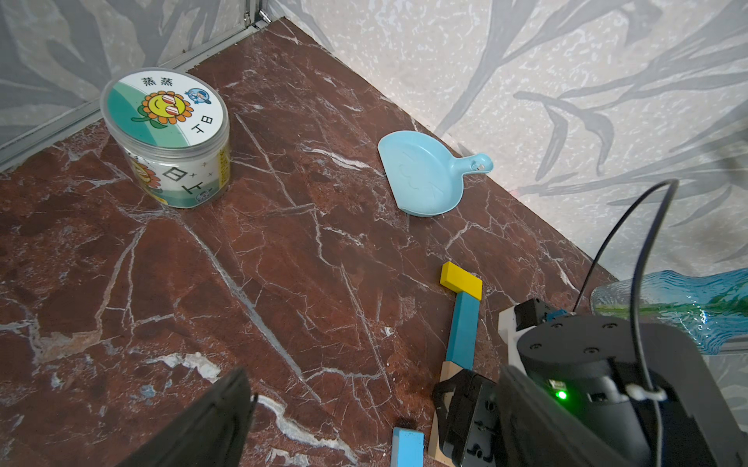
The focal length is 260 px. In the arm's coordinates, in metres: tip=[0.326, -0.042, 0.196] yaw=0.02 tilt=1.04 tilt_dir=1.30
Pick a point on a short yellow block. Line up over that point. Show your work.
Short yellow block: at (458, 279)
Spot straight below the gripper: (285, 384)
Offset right in the picture ≈ 0.211 m
Offset up in the picture ≈ 0.119 m
Picture right, in the arm's axes = (cos(yaw), sin(yaw)) = (cos(0.02), sin(0.02)) = (1.000, 0.020)
Picture up, in the arm's axes = (-sin(yaw), cos(yaw)) = (-0.020, 1.000)
Move = offset right * picture right + offset up * picture up = 0.211 * (1.000, 0.020) + 0.119 * (-0.020, 1.000) = (0.209, 0.123) m
Goal = tip + move = (0.326, -0.042) + (0.209, 0.123) = (0.535, 0.081) m
Length of the move = sqrt(0.209^2 + 0.123^2) = 0.243 m
Already lined up (within 0.02 m)? 0.243 >= 0.02, so no
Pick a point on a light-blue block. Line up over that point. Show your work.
Light-blue block: at (406, 438)
Spot straight below the gripper: (285, 384)
Offset right in the picture ≈ 0.118 m
Offset up in the picture ≈ -0.044 m
Picture right, in the arm's axes = (cos(yaw), sin(yaw)) = (cos(0.02), sin(0.02)) = (1.000, 0.020)
Picture up, in the arm's axes = (-sin(yaw), cos(yaw)) = (-0.020, 1.000)
Move = offset right * picture right + offset up * picture up = 0.118 * (1.000, 0.020) + (-0.044) * (-0.020, 1.000) = (0.119, -0.042) m
Goal = tip + move = (0.326, -0.042) + (0.119, -0.042) = (0.445, -0.084) m
Length of the move = sqrt(0.119^2 + (-0.042)^2) = 0.126 m
Already lined up (within 0.02 m)? 0.126 >= 0.02, so no
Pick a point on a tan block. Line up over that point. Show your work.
Tan block: at (448, 367)
Spot straight below the gripper: (285, 384)
Offset right in the picture ≈ 0.180 m
Offset up in the picture ≈ 0.016 m
Picture right, in the arm's axes = (cos(yaw), sin(yaw)) = (cos(0.02), sin(0.02)) = (1.000, 0.020)
Picture up, in the arm's axes = (-sin(yaw), cos(yaw)) = (-0.020, 1.000)
Move = offset right * picture right + offset up * picture up = 0.180 * (1.000, 0.020) + 0.016 * (-0.020, 1.000) = (0.180, 0.020) m
Goal = tip + move = (0.326, -0.042) + (0.180, 0.020) = (0.506, -0.022) m
Length of the move = sqrt(0.180^2 + 0.020^2) = 0.181 m
Already lined up (within 0.02 m)? 0.181 >= 0.02, so no
